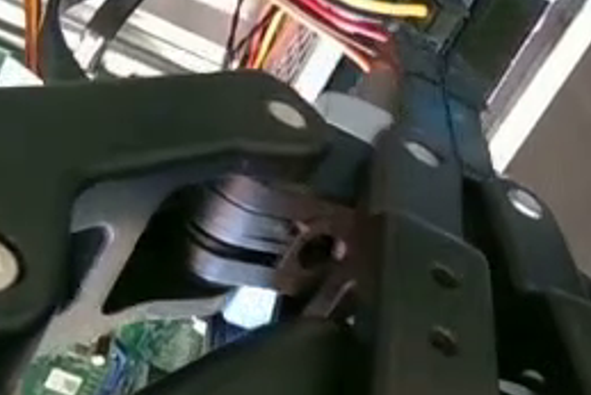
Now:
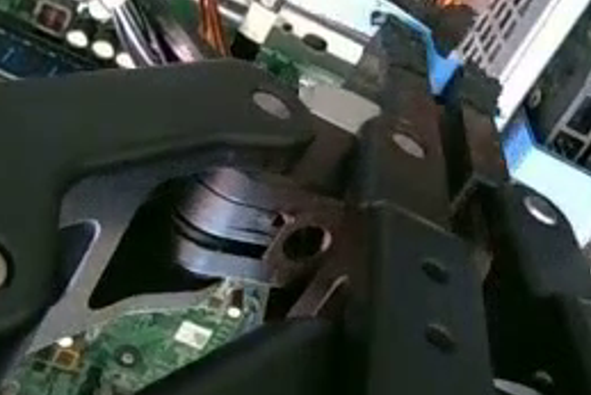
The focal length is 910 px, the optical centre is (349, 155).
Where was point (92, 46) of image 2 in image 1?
out of view
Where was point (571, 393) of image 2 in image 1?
on the gripper
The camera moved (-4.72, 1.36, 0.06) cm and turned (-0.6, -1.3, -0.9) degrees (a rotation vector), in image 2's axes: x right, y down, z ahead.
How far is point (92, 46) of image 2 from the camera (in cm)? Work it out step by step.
Same point in image 1: out of view, so can't triangulate
Depth ≈ 30.7 cm
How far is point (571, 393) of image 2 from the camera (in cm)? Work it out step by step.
Same point in image 1: it moves with the camera, so can't triangulate
Depth ≈ 9.0 cm
